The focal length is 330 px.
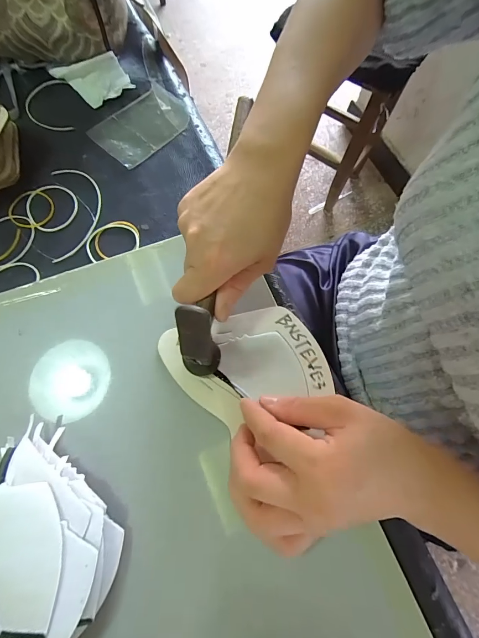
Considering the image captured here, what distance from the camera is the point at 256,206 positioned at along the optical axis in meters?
0.216

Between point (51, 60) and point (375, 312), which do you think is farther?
point (51, 60)

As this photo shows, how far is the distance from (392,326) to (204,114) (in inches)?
56.70

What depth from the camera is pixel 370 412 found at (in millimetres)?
233

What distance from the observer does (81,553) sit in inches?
8.13

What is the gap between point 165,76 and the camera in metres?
0.387

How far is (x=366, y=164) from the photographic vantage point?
1261mm

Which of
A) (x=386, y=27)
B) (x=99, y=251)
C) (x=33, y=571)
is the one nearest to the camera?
(x=33, y=571)

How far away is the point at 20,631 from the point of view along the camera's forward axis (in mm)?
191

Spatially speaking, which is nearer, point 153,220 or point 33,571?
point 33,571

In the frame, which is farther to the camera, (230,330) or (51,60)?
(51,60)

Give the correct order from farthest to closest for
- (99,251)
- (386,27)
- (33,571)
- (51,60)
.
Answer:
(51,60)
(99,251)
(386,27)
(33,571)

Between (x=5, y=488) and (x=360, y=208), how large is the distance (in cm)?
129.8

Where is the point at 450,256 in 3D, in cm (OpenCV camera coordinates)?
(11.4, -3.5, 18.5)

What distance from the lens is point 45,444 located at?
0.782 feet

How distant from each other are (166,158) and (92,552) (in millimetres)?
356

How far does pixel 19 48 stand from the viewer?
34.0cm

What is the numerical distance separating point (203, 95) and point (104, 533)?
5.469ft

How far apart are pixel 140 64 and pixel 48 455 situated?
45.2 cm

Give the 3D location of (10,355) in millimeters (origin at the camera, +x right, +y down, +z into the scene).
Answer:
(-189, 29, 263)

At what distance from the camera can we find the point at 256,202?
21.6cm

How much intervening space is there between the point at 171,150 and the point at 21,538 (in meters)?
0.364

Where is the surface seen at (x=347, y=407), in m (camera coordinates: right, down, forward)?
(0.070, 0.057, 0.228)
